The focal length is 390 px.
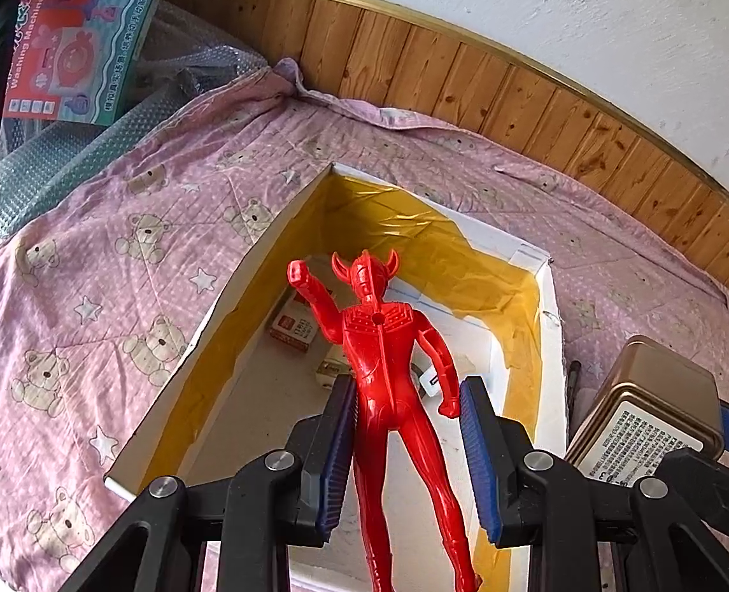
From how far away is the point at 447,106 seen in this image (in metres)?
0.641

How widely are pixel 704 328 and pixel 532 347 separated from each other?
0.607 metres

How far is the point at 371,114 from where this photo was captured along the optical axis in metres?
0.654

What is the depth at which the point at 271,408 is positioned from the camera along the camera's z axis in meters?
0.303

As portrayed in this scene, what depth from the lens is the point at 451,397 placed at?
124 millimetres

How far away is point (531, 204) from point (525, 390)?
45.9 centimetres

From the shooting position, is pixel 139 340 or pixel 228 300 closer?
pixel 228 300

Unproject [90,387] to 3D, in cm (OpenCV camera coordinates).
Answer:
(-23.3, 7.7, 26.3)

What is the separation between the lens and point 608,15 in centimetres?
43.2

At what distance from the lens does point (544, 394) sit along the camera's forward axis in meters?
0.250

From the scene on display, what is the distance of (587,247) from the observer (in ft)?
2.013

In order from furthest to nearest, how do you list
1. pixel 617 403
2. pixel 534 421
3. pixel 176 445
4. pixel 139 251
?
1. pixel 139 251
2. pixel 534 421
3. pixel 176 445
4. pixel 617 403

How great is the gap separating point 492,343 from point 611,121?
1.652ft

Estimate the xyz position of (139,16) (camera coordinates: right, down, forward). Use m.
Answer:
(-0.366, -0.422, 0.415)

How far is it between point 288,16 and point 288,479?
767mm

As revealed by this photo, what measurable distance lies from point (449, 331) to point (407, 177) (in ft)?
0.886

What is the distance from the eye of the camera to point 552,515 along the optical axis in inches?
2.35

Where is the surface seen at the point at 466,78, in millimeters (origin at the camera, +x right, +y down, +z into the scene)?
(171, -383, 595)

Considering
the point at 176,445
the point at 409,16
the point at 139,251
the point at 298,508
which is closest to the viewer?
the point at 298,508

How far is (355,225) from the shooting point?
379 millimetres

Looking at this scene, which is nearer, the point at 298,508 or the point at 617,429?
the point at 298,508

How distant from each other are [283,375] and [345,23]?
608 millimetres

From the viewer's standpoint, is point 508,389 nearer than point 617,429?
No
